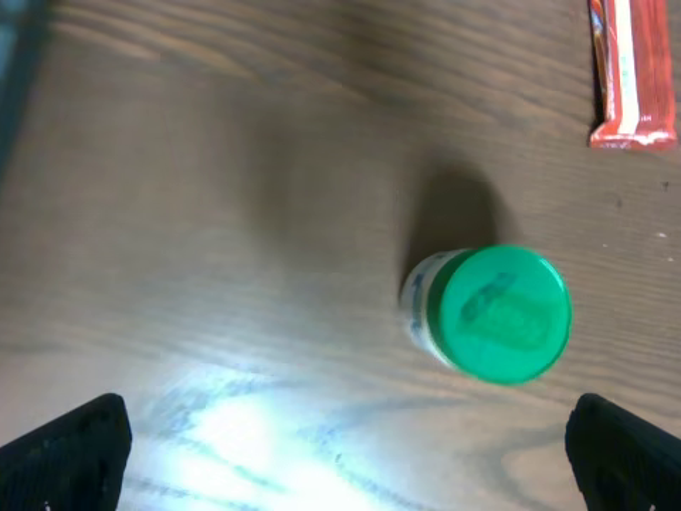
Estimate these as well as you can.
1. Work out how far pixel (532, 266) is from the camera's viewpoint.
approximately 21.6 cm
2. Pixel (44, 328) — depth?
approximately 27.0 cm
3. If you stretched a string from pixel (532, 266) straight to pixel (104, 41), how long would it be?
approximately 27.7 cm
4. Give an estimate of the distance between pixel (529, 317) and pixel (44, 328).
approximately 26.8 cm
